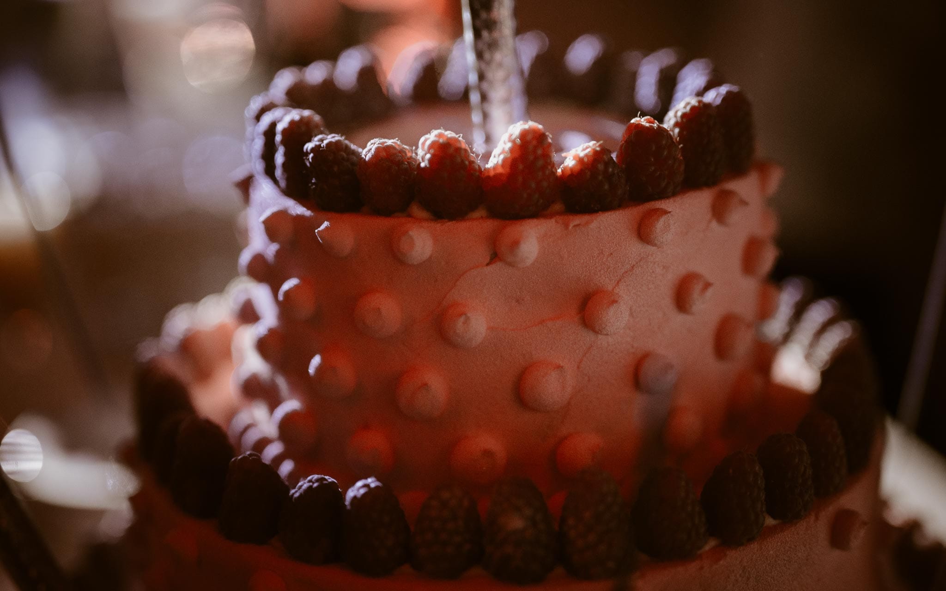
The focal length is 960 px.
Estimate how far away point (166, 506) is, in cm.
28.0
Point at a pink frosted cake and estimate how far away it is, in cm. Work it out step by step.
Position in the image: (504, 351)
Endpoints: (147, 357), (862, 357)
Size in the image = 862 - 147 = 715 px
Physical size ≈ 19.5 cm
Distance from the camera = focal length · physical size / size in the image = 960 · 19.5 / 715 = 26.2 cm
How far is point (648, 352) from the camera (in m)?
0.265
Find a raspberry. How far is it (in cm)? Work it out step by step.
Position in the image: (596, 527)
Endpoints: (590, 468), (600, 578)
Size in the image = √((600 - 590)² + (578 - 468)²) = 110 px
Physical size ≈ 2.7 cm
Distance from the camera = focal length · physical size / size in the image = 960 · 2.7 / 110 = 23.6 cm
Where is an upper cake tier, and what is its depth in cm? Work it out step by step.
Position in the image: (510, 331)
Endpoints: (257, 346), (771, 308)
Size in the image = √((771 - 257)² + (346 - 308)²) = 515 px
Physical size ≈ 14.1 cm
Distance from the camera = focal length · physical size / size in the image = 960 · 14.1 / 515 = 26.3 cm
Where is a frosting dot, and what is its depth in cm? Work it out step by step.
Position in the image: (478, 460)
Endpoints: (450, 461), (505, 457)
Size in the image = √((505 - 450)² + (461 - 457)²) = 55 px
Physical size ≈ 1.5 cm
Distance from the camera = focal length · physical size / size in the image = 960 · 1.5 / 55 = 26.2 cm
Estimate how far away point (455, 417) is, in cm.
26.0
